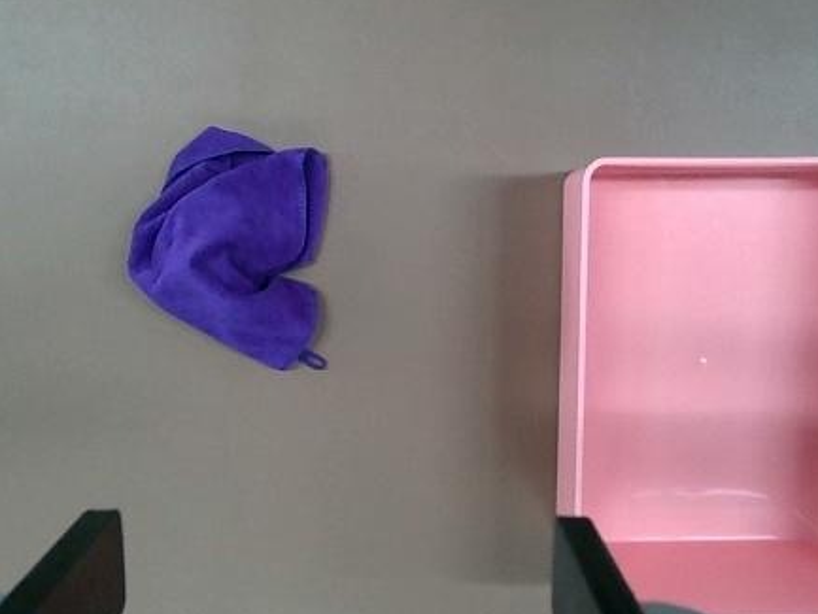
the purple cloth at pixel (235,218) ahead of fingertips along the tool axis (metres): 0.37
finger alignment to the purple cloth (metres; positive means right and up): (-0.10, 0.05)
